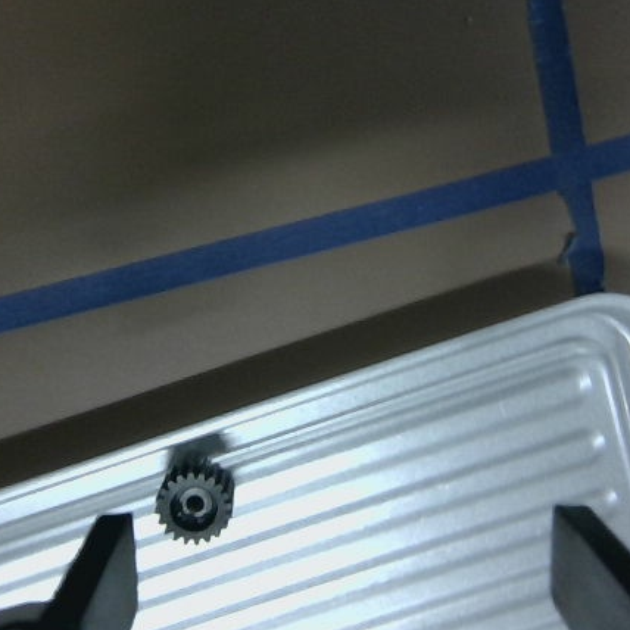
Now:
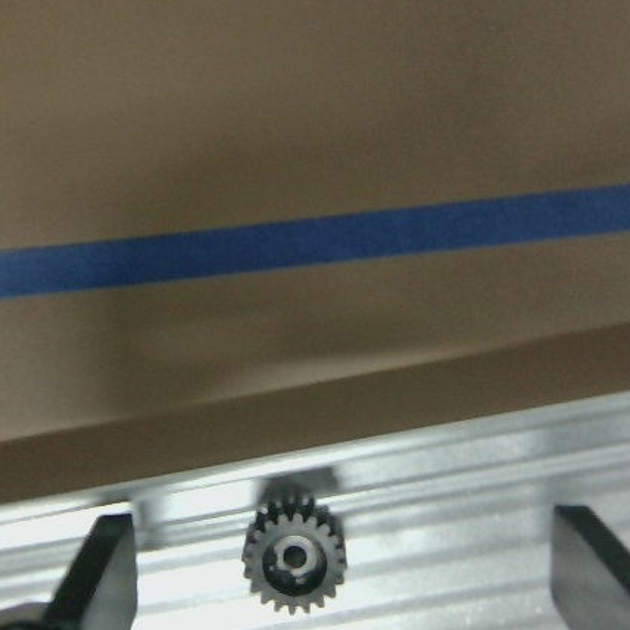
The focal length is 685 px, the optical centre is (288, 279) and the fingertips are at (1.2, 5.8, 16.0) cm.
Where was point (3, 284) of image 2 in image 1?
out of view
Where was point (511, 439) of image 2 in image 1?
[348, 394]
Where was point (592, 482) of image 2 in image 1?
[410, 417]
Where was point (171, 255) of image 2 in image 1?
[69, 295]
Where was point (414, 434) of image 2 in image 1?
[271, 402]
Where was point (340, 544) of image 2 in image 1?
[224, 489]
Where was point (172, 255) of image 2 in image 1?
[71, 295]
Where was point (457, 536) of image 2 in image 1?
[314, 472]
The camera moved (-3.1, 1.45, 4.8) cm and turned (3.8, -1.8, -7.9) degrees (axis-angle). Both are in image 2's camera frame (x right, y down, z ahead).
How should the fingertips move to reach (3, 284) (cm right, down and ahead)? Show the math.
In image 1: out of view, so can't triangulate
Estimated depth ~ 14.6 cm
Right of the camera = (x - centre x) * depth / focal length = (3 - 288) * 14.6 / 685 = -6.1 cm
Down from the camera = (y - centre y) * depth / focal length = (284 - 279) * 14.6 / 685 = 0.1 cm
From the fingertips = (right, down, depth) - fingertips = (-6.1, 0.1, 14.6) - (1.2, 5.8, 16.0) = (-7.3, -5.7, -1.4) cm
Between the fingers? no
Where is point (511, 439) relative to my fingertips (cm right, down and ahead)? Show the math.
In image 1: (348, 394)
Lens distortion: small
Corrected for the turn = (348, 394) rotated by (-3.8, 1.8, 7.9) degrees = (351, 450)
Parallax in x = 351 - 511 = -160 px
Pixels from centre = 351 - 288 = 63 px
Depth = (focal length * move right - pixels from centre * move ahead) / parallax = (685 * (-3.1) - 63 * 4.8) / (-160) = (-2123.5 - 302.4) / (-160) = -2425.9 / (-160) = 15.2 cm
Right of the camera = (x - centre x) * depth / focal length = (511 - 288) * 15.2 / 685 = 4.9 cm
Down from the camera = (y - centre y) * depth / focal length = (439 - 279) * 15.2 / 685 = 3.6 cm
From the fingertips = (right, down, depth) - fingertips = (4.9, 3.6, 15.2) - (1.2, 5.8, 16.0) = (3.7, -2.2, -0.8) cm
Between the fingers? no
